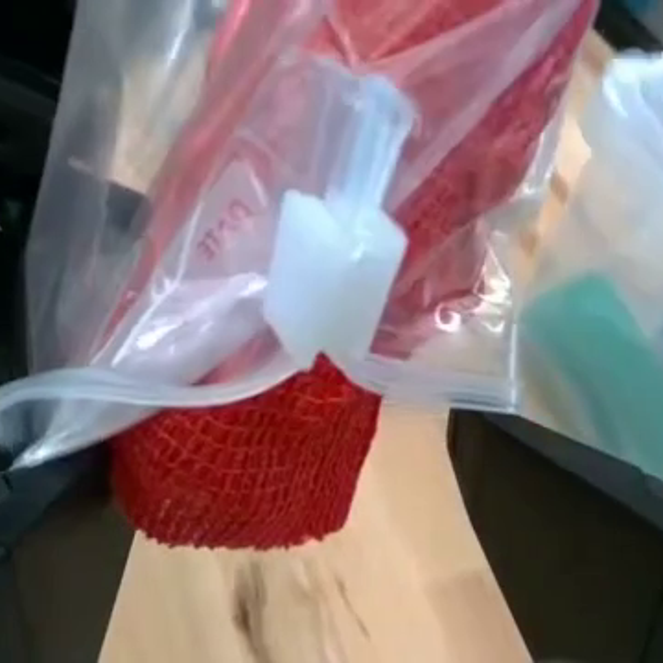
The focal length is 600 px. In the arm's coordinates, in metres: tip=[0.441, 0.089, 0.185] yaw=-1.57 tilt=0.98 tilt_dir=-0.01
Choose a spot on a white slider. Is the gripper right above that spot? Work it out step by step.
White slider: pixel (332, 277)
Spot straight below the gripper: (303, 429)
Offset right in the picture ≈ 0.000 m
Offset up in the picture ≈ 0.002 m
Picture right, in the arm's axes = (cos(yaw), sin(yaw)) = (cos(-1.57), sin(-1.57)) = (0.001, -1.000)
Picture up, in the arm's axes = (-sin(yaw), cos(yaw)) = (1.000, 0.001)
Move = offset right × picture right + offset up × picture up = 0.000 × (0.001, -1.000) + 0.002 × (1.000, 0.001) = (0.002, 0.000) m
Target = tip + move = (0.441, 0.089) + (0.002, 0.000) = (0.443, 0.089) m
Length of the move = √(0.002² + 0.000²) = 0.002 m
Lined up (within 0.02 m)? 0.002 < 0.02, so yes
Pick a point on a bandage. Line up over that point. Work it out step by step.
Bandage: pixel (277, 433)
Spot straight below the gripper: (303, 429)
Offset right in the picture ≈ -0.006 m
Offset up in the picture ≈ -0.010 m
Picture right, in the arm's axes = (cos(yaw), sin(yaw)) = (cos(-1.57), sin(-1.57)) = (0.001, -1.000)
Picture up, in the arm's axes = (-sin(yaw), cos(yaw)) = (1.000, 0.001)
Move = offset right × picture right + offset up × picture up = -0.006 × (0.001, -1.000) + (-0.010) × (1.000, 0.001) = (-0.010, 0.006) m
Target = tip + move = (0.441, 0.089) + (-0.010, 0.006) = (0.431, 0.095) m
Length of the move = √((-0.010)² + 0.006²) = 0.012 m
Already lined up (within 0.02 m)? 0.012 < 0.02, so yes
